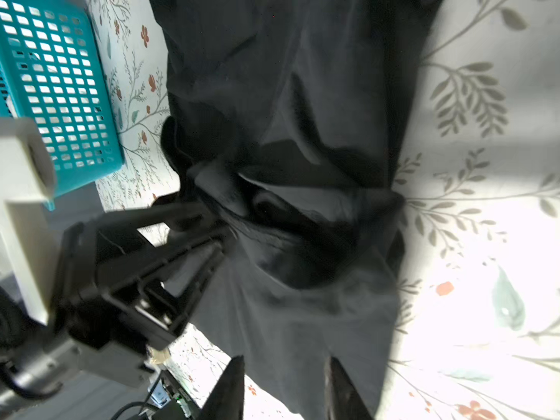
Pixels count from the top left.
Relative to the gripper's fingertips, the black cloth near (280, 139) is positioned 0 in to the left, 2 in up and 4 in forward.
